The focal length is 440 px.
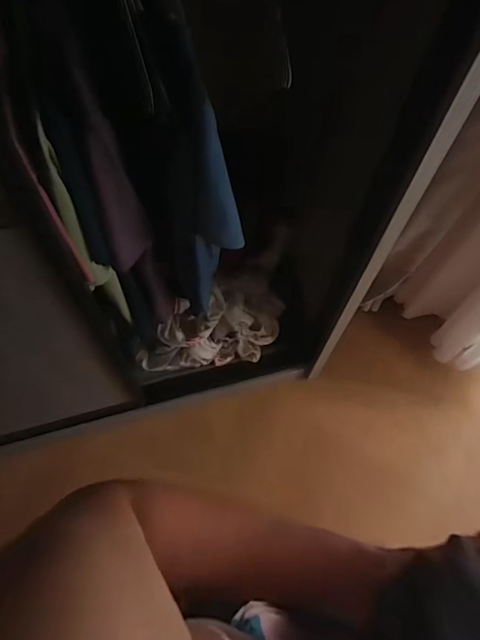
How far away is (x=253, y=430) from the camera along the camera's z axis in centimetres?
136.0

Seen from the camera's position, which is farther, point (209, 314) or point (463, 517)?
point (463, 517)

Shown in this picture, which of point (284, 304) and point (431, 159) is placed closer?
point (431, 159)

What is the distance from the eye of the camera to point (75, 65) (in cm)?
49.3

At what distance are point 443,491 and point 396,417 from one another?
21.7 cm

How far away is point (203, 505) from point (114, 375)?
35.49 inches

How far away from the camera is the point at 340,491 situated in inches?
51.40

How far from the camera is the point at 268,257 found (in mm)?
1214

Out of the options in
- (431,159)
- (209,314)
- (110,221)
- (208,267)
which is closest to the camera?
(431,159)

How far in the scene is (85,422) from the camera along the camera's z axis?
4.189 feet

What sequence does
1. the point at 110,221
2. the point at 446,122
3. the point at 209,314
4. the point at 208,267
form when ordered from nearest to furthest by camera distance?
the point at 446,122 < the point at 110,221 < the point at 208,267 < the point at 209,314

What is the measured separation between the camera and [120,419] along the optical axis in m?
1.300

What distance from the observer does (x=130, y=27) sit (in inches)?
19.65

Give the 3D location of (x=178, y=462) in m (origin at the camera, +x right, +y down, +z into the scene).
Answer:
(-0.170, 0.373, 1.327)

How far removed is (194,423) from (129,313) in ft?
1.694

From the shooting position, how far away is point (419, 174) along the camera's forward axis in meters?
0.579

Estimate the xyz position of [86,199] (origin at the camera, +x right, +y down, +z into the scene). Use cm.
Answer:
(-21.5, -17.2, 59.4)

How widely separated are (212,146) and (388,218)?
1.001ft

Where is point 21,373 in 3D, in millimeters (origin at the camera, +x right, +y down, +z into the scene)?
(-515, 112, 1086)

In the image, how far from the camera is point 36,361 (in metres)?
1.095

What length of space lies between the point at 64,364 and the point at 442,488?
1.072 m

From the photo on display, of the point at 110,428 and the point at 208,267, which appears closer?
the point at 208,267

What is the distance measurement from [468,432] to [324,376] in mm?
464
